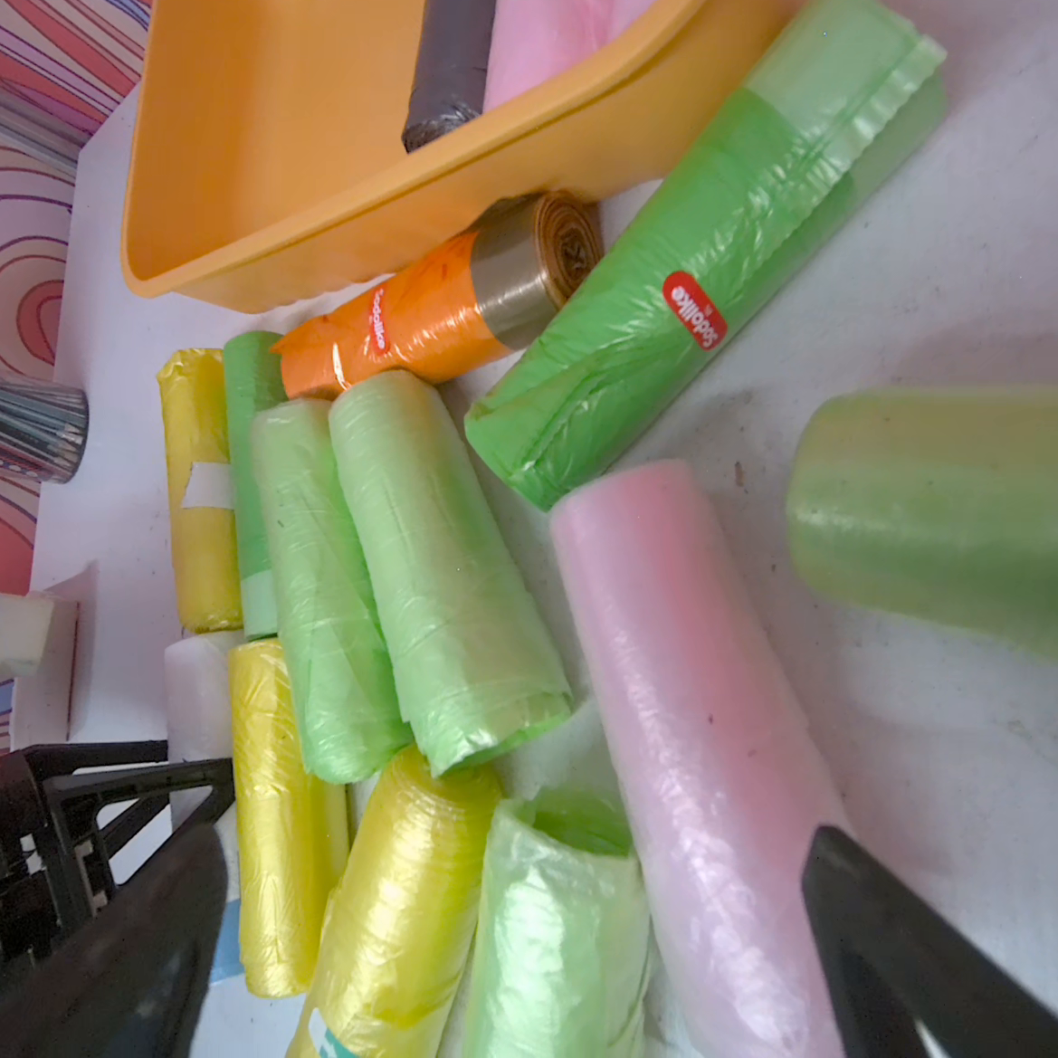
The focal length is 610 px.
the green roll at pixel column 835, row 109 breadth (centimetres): 4
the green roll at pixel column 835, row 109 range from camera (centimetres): 15
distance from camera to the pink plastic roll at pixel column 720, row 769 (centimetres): 14
